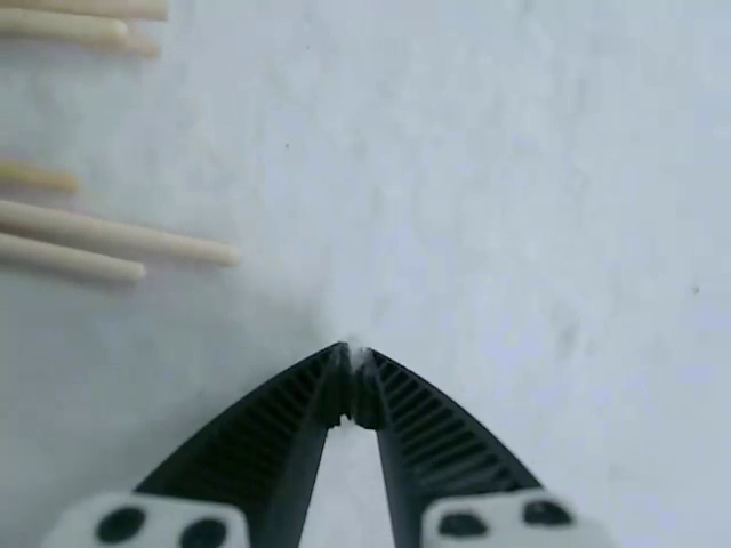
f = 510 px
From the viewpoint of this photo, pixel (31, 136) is five inches away.
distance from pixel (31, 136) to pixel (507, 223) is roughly five inches
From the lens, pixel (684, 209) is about seven inches away.
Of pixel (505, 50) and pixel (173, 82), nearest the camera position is pixel (173, 82).
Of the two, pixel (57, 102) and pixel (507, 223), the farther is pixel (507, 223).
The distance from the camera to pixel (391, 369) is five inches.
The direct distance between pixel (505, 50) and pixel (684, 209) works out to three inches.
